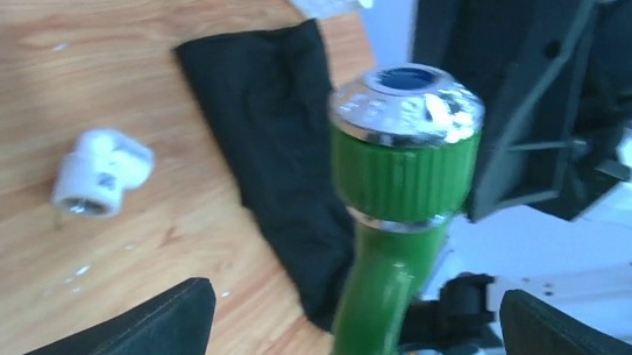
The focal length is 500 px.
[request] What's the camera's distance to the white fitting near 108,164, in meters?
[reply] Roughly 0.310 m.
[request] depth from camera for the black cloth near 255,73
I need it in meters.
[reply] Roughly 0.496 m from the viewpoint.
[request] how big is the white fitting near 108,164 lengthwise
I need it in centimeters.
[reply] It comes to about 5.8 cm.
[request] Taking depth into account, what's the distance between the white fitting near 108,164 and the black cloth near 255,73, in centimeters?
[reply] It comes to 22.4 cm.
